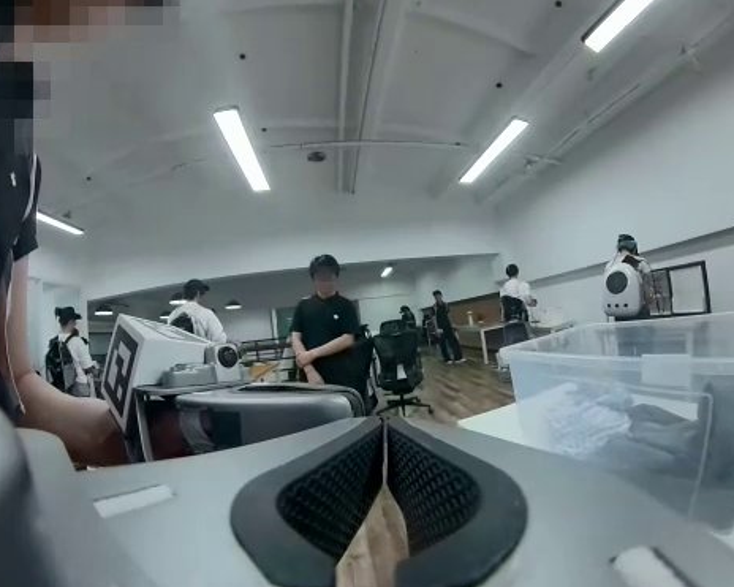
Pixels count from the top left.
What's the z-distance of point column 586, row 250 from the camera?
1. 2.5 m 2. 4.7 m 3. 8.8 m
1
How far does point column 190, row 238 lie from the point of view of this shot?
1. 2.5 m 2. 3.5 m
2
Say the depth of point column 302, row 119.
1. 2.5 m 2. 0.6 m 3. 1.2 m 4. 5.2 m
1
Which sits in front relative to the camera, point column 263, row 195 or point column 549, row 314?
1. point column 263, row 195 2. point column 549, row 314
2
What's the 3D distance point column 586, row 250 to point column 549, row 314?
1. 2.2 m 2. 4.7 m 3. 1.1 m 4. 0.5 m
3
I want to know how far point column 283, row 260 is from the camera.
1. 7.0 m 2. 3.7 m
2
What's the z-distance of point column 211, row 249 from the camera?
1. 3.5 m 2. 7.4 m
1
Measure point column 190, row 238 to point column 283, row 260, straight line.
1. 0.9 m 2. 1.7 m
2
